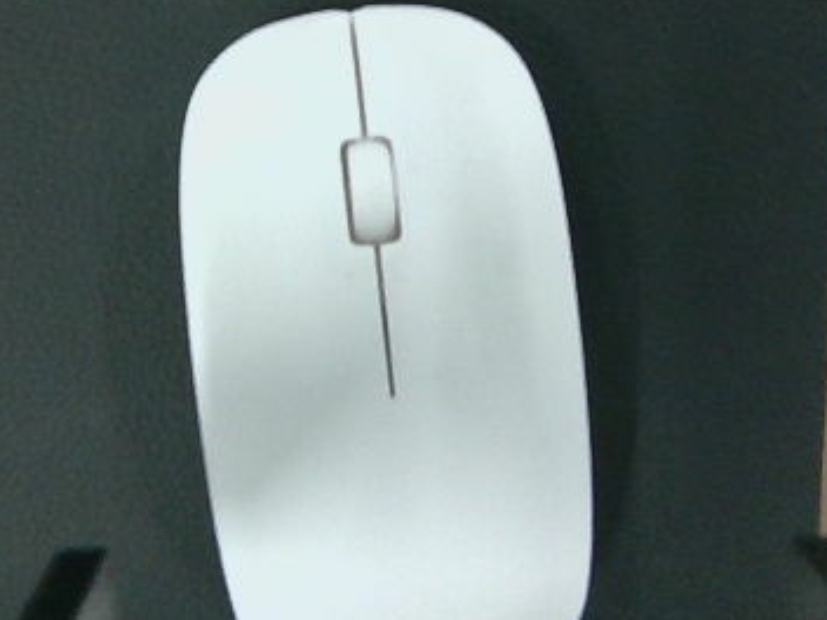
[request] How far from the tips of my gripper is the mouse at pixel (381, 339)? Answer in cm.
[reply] around 3 cm
